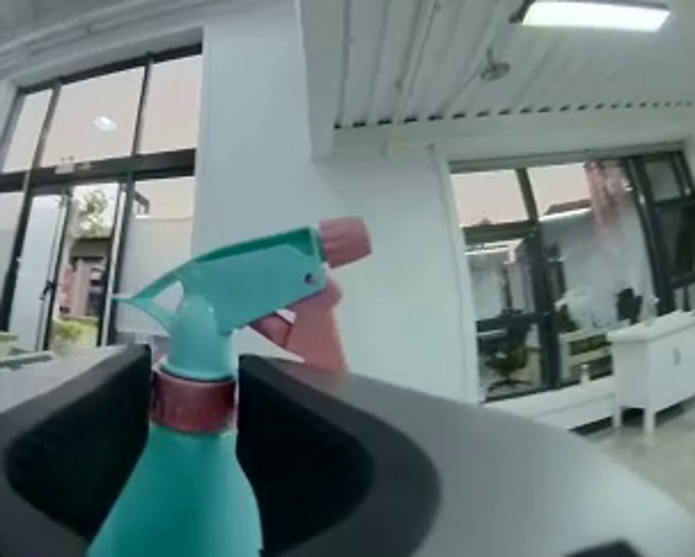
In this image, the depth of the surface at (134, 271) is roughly 3061 millimeters.
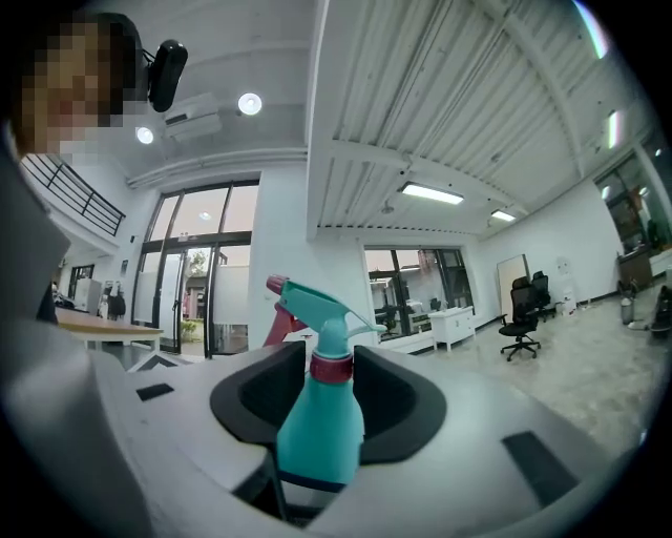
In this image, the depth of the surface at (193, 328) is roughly 2571 millimeters.
